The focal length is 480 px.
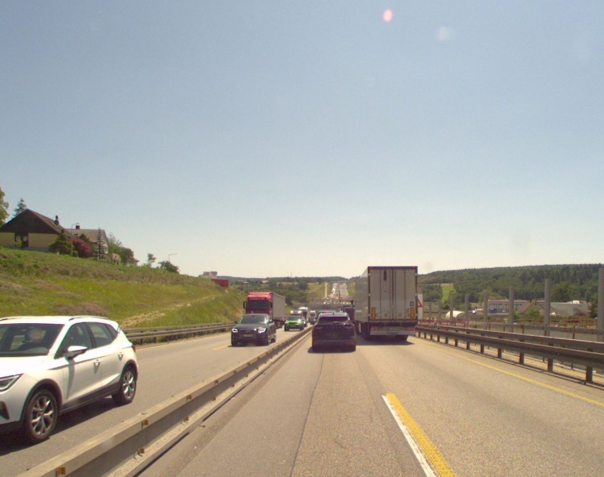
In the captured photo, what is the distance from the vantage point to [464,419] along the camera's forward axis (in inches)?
251

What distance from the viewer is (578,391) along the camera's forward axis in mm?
8708

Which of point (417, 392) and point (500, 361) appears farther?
point (500, 361)

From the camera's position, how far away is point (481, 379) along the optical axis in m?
10.3

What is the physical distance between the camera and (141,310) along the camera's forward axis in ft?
179

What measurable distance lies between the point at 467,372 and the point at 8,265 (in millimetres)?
57908

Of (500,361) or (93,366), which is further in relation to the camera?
(500,361)

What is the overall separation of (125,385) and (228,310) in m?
69.8

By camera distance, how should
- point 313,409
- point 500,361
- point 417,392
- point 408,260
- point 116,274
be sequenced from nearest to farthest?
1. point 313,409
2. point 417,392
3. point 500,361
4. point 408,260
5. point 116,274

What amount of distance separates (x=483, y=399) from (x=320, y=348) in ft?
36.1

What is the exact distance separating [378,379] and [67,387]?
21.3 ft

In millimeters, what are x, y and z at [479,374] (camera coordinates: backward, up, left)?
(-11261, -3277, -4364)

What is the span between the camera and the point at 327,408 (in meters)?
7.41

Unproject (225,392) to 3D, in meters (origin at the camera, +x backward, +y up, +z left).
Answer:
(-8.46, -2.73, 1.34)

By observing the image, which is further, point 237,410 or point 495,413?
point 237,410

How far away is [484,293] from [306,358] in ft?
71.0

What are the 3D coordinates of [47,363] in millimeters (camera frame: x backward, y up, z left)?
(-6306, -1624, 3291)

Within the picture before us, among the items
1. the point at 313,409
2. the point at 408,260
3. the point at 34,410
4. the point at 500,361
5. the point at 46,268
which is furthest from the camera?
the point at 46,268

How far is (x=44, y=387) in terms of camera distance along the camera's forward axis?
6074 mm

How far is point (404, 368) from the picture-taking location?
1289cm

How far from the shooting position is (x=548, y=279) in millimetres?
23568

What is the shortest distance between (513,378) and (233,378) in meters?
6.38

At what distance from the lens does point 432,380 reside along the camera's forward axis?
412 inches
